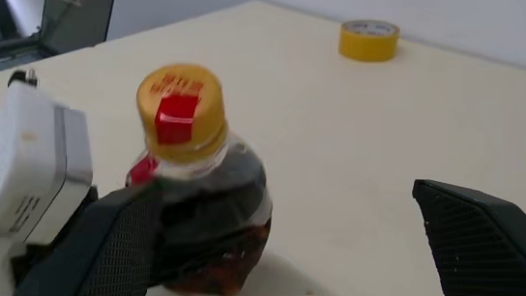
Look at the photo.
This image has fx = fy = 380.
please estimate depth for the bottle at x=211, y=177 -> Around 5.8 inches
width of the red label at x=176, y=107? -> Around 0.4 inches
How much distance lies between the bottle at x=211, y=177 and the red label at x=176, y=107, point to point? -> Around 1.5 inches
